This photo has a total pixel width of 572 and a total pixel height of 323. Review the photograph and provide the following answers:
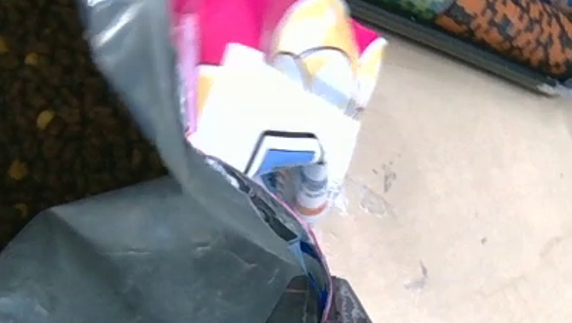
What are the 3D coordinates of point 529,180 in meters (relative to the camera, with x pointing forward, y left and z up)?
(0.438, -0.175, -0.013)

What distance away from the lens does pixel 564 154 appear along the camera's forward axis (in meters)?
0.45

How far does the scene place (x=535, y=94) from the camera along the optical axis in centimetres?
44.4

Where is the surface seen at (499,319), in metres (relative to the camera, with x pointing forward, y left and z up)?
(0.424, -0.151, -0.112)

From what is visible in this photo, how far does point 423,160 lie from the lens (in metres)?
0.42

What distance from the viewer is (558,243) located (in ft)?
1.44

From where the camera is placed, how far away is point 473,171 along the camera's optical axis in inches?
16.88

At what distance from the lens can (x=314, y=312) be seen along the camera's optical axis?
0.12 m

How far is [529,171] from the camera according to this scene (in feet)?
1.44

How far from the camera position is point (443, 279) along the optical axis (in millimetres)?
417

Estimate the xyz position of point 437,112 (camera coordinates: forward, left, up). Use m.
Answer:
(0.426, -0.104, 0.033)

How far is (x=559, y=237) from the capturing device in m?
0.44

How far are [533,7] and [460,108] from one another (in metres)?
0.08
